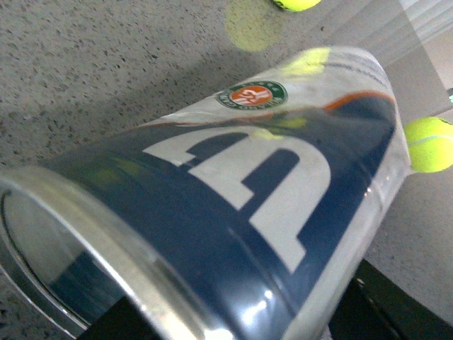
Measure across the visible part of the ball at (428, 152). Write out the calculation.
Physical size ≈ 6.2 cm
Edge pixels: (428, 117), (428, 172)
Size in pixels = 172 − 117 = 55 px
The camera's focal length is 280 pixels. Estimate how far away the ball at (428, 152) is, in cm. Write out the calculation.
Distance = focal length × physical size ÷ size in pixels = 280 × 6.2 ÷ 55 = 31.6 cm
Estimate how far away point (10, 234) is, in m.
0.089
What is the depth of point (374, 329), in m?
0.061
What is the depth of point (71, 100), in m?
0.123
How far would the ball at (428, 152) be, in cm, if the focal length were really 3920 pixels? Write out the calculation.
Distance = focal length × physical size ÷ size in pixels = 3920 × 6.2 ÷ 55 = 441.9 cm
